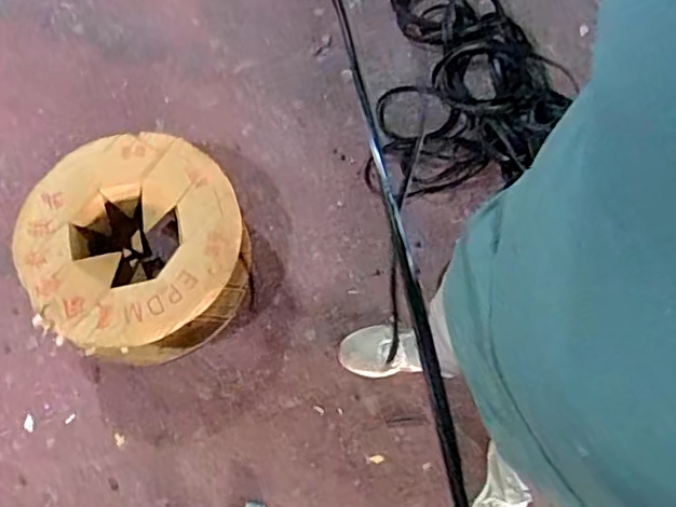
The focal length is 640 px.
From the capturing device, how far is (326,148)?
1674 mm

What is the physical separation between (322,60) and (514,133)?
0.54 meters

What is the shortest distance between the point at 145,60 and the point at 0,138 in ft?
1.38

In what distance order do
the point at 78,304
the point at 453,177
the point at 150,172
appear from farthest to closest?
the point at 453,177, the point at 150,172, the point at 78,304

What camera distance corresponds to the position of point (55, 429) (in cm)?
142.8

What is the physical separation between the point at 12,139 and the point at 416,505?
1335 mm

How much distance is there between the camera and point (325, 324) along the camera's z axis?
152.9 cm

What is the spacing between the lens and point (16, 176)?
5.271 ft

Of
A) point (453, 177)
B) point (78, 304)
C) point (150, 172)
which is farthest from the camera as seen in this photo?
point (453, 177)

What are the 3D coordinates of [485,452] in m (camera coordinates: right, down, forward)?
(0.315, 0.426, 1.397)

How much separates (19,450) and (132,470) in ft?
0.85

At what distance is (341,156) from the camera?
1667mm

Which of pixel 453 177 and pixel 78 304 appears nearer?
pixel 78 304

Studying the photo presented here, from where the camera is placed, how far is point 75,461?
1.42 meters

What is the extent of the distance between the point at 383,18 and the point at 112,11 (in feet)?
2.46

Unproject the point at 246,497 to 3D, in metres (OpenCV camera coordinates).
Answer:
(-0.199, 0.533, 1.412)

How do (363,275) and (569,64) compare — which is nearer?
(363,275)

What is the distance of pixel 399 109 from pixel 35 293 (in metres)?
0.97

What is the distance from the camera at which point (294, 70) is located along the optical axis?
67.72 inches

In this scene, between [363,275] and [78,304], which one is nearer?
[78,304]

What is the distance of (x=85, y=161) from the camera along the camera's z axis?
142.9 cm

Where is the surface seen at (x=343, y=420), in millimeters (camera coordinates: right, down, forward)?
(13, 378, 1472)

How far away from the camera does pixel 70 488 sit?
4.621ft
